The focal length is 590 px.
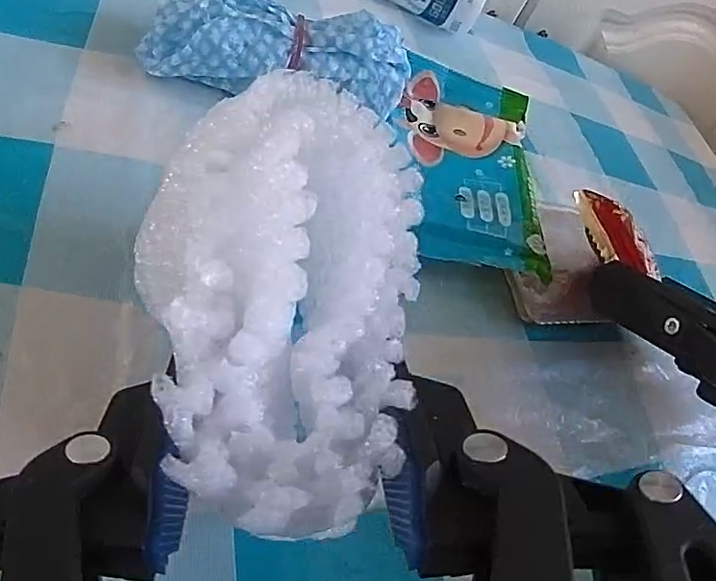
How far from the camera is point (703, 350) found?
14.7 centimetres

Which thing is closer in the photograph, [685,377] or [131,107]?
[131,107]

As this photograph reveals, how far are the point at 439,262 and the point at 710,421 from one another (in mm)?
159

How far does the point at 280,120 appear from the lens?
10.0 cm

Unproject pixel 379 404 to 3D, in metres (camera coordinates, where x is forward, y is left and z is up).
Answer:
(0.091, -0.003, -0.018)

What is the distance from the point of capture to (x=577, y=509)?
0.253 feet

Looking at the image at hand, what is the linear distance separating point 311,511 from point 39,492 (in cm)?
3.9

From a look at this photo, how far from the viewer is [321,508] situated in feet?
0.276

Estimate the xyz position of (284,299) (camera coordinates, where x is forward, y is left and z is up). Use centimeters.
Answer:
(8.8, 1.1, -0.1)

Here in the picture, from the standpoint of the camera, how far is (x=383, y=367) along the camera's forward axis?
3.68 inches

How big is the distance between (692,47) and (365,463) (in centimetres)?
55.0

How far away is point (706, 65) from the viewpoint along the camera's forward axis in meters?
0.485

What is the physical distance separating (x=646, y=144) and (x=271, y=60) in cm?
30.9

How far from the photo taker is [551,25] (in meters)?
0.420

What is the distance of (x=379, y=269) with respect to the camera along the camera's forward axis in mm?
99

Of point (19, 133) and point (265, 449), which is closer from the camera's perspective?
point (265, 449)

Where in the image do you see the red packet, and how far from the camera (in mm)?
(613, 223), 200 mm

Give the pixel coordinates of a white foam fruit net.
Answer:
(286,234)

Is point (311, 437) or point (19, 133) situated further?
point (19, 133)
